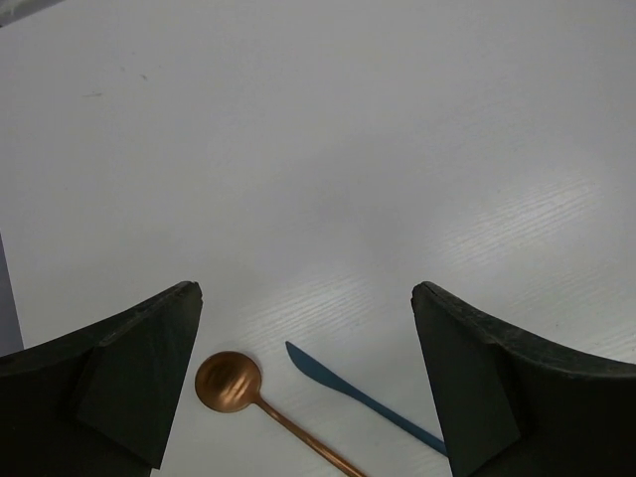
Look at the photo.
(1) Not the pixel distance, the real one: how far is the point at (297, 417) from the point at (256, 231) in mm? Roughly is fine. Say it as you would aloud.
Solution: One hundred fifty-eight millimetres
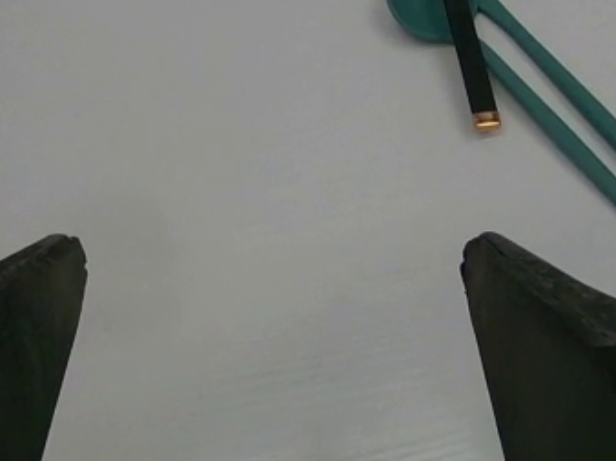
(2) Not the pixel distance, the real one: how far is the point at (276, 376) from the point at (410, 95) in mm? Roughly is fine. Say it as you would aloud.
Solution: One hundred thirty-three millimetres
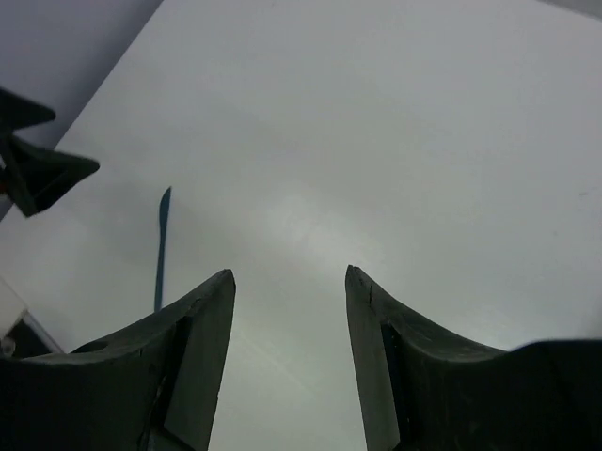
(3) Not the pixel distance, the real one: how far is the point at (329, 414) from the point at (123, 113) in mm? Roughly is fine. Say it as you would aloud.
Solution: Four hundred ninety-eight millimetres
